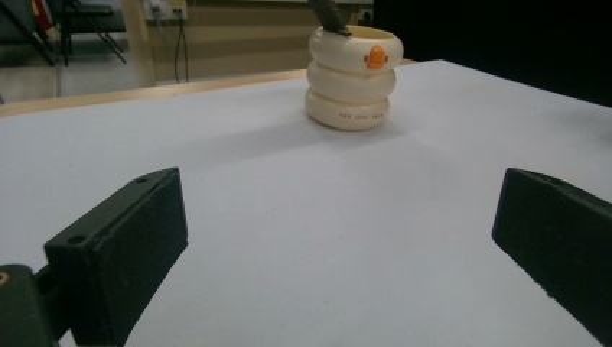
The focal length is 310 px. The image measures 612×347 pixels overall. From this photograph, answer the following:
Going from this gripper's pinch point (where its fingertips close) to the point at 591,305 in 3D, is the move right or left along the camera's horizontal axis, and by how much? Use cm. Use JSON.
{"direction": "right", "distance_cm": 5.3}

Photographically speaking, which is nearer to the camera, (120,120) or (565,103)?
(120,120)

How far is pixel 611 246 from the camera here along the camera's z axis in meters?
0.064

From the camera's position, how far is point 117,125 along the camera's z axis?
1.080 ft

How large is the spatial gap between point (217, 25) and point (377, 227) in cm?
156.3

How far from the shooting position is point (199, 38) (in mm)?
1493

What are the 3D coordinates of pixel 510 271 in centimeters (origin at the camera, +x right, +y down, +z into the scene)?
(13.4, 6.4, 20.4)

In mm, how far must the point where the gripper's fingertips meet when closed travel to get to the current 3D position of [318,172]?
171

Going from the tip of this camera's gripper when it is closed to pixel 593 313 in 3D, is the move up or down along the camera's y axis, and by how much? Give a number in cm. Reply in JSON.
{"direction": "down", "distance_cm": 2.3}

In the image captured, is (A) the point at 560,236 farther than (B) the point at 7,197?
No

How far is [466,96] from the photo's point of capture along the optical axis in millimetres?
506

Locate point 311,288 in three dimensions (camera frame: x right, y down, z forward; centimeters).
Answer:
(0.3, 6.6, 18.1)

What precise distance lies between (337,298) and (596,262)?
5.08 inches

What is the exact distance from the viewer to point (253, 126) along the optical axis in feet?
1.155

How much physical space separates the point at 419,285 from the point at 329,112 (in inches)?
8.43

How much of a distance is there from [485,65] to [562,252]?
1.441 metres

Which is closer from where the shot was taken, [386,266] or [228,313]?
[228,313]

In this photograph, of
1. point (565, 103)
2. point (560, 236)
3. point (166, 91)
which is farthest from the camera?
point (565, 103)

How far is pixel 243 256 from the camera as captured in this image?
196mm

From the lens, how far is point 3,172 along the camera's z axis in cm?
24.5

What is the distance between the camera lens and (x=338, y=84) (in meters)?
0.330

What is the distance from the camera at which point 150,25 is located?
1358 mm

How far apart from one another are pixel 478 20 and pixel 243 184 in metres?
1.377

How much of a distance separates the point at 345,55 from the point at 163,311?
0.876 ft

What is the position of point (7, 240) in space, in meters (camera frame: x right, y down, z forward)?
(-0.182, 0.041, 0.190)

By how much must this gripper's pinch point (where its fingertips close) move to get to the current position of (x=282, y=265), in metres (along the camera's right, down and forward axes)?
(-0.024, 0.049, 0.079)

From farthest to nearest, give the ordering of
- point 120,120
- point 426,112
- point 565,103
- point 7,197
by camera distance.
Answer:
point 565,103
point 426,112
point 120,120
point 7,197
